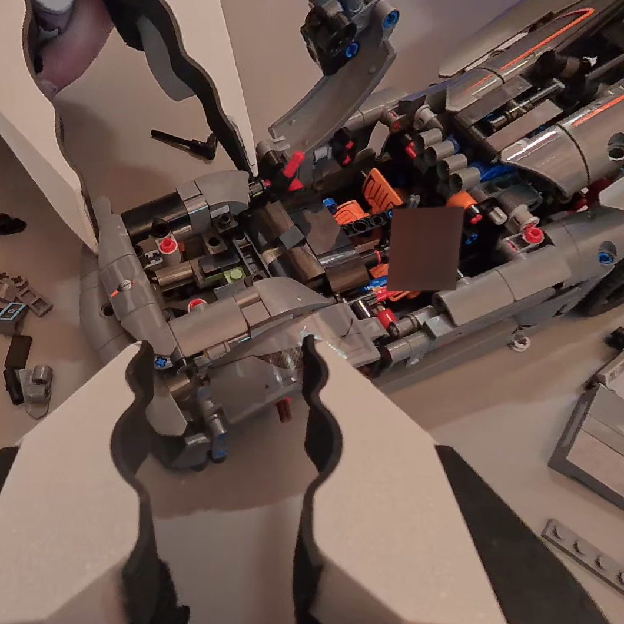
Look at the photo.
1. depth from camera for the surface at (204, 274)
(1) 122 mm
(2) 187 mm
2
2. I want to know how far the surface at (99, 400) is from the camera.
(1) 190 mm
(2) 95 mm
2
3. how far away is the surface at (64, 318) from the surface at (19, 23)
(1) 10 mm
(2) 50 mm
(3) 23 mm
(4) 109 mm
4
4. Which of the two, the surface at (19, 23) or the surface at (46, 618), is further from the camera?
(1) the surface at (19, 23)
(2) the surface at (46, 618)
1
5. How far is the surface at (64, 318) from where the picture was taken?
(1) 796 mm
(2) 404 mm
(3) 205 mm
3
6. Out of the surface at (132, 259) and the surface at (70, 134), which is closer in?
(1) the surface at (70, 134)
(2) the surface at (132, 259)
2
